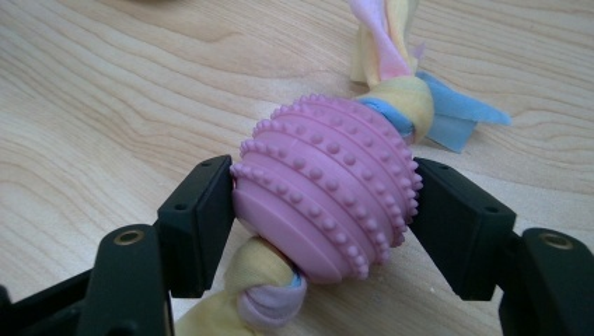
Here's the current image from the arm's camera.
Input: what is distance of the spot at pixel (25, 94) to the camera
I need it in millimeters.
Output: 160mm or so.
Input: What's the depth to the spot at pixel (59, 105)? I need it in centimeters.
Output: That's 15.7cm.
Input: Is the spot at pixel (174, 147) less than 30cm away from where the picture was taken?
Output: yep
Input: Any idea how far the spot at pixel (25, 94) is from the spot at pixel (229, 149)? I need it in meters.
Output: Looks like 0.117m.
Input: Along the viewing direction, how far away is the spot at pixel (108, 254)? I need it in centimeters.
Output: The spot at pixel (108, 254) sits about 6.0cm away.
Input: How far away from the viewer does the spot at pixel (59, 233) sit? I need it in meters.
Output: It's about 0.135m away.
